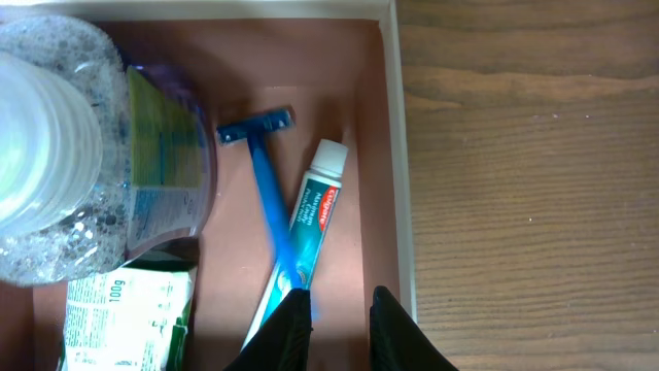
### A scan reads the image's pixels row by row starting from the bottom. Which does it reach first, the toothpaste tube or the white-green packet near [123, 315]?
the white-green packet

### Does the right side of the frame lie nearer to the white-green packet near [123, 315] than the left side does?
no

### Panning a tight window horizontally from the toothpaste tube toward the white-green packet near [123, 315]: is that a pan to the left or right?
left

